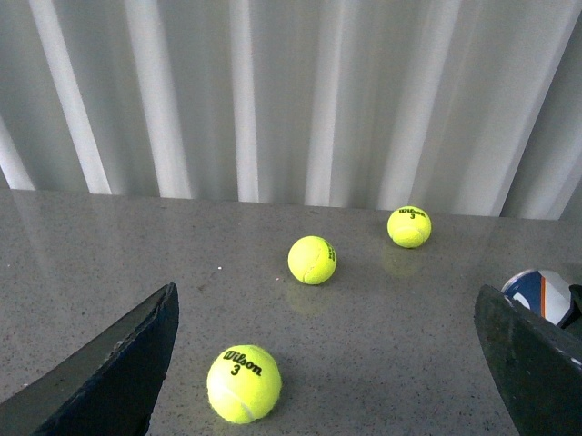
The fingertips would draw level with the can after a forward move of 191 millimetres.
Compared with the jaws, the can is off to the right.
